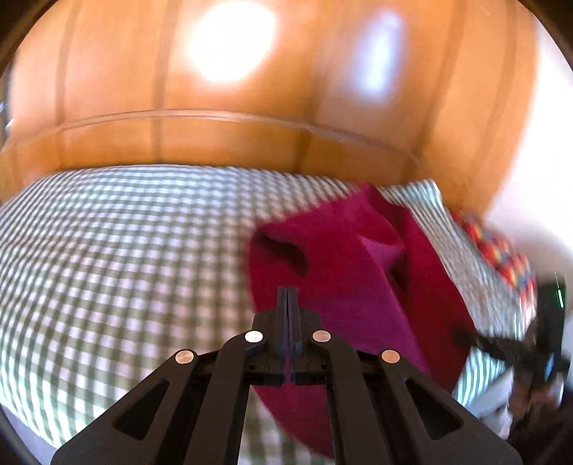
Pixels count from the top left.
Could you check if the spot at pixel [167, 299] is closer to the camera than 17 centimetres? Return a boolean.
false
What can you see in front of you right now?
A crumpled dark red cloth lies on a checked bedcover, with a shiny brown wooden panel behind it and a small colourful patterned item at the right.
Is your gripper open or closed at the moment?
My gripper is open.
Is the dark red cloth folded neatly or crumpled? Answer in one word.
Crumpled
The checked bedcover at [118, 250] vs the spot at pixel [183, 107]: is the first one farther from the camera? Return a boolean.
false
